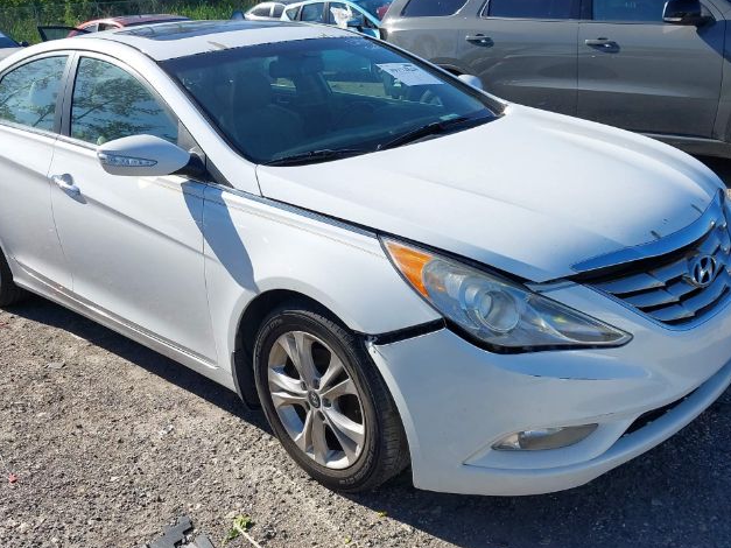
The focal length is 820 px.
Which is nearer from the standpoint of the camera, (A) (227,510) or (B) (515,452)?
(B) (515,452)

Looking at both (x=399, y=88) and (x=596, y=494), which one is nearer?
(x=596, y=494)

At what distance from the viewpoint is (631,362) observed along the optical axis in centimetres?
246

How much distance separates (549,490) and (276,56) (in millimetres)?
2311

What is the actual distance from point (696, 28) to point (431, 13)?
8.12ft

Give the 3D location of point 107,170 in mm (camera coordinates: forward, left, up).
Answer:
(3188, 1002, 401)

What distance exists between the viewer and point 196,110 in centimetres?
331

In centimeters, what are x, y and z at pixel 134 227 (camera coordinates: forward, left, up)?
(346, 97, 19)

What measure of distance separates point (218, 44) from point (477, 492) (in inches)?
93.4

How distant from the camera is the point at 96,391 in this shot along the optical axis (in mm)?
3973

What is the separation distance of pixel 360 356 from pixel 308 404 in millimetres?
432

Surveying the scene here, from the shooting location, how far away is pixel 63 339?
4594 mm

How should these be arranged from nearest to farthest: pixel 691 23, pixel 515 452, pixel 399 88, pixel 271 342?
pixel 515 452 → pixel 271 342 → pixel 399 88 → pixel 691 23

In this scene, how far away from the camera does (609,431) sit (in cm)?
250

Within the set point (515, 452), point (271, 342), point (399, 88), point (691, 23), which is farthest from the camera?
point (691, 23)

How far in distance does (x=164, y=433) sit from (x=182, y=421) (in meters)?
0.10

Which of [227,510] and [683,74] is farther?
[683,74]

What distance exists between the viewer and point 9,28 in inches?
1242

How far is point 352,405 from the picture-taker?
2831mm

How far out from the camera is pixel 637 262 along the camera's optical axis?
8.49 ft

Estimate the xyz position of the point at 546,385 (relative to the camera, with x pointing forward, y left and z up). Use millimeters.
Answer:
(2405, -530, -326)

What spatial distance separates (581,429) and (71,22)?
34708 mm

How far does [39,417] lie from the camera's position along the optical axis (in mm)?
3773
